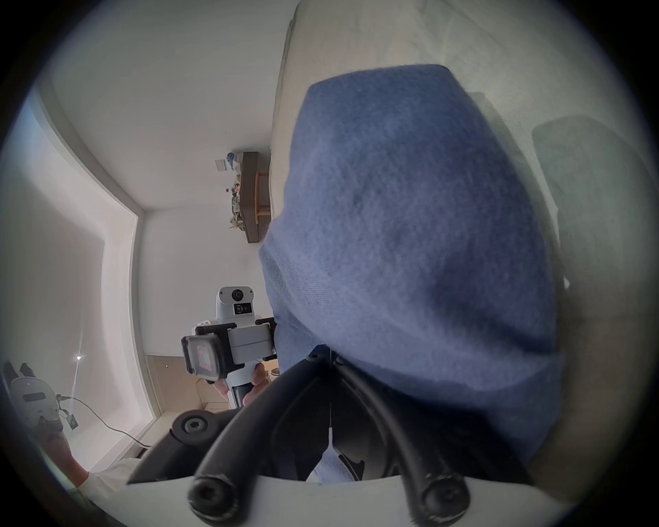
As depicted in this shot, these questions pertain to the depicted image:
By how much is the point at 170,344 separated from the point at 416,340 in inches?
115.83

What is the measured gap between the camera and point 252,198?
4.703 ft

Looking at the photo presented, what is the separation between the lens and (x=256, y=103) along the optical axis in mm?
1030

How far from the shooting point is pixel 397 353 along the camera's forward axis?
0.065 meters

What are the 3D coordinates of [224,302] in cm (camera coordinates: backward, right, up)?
(-22.0, -13.2, -4.8)

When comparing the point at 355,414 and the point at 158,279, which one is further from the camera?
the point at 158,279

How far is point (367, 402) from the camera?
0.061 meters

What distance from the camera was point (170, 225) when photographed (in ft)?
6.609

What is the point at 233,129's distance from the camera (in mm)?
1217

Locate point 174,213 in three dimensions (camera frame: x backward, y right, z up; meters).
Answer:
(-2.044, -2.097, 0.685)

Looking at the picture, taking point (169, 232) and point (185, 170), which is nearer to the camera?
point (185, 170)

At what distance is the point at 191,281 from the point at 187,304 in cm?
28.7

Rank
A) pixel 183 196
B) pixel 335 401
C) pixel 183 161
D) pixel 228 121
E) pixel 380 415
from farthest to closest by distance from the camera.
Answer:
1. pixel 183 196
2. pixel 183 161
3. pixel 228 121
4. pixel 335 401
5. pixel 380 415

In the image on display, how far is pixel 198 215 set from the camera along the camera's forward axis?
216.8 cm

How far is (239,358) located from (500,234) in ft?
0.653

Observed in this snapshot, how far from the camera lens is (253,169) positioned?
147.8 centimetres

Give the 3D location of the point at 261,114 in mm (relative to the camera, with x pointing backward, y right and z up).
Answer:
(-1139, -514, 1136)

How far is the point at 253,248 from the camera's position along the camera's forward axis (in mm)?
2359

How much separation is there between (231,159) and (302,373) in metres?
1.880

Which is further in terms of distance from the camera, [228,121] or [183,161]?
[183,161]

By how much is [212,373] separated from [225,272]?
94.30 inches

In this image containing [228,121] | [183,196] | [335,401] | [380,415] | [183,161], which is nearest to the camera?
[380,415]

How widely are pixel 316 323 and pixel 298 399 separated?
0.145ft
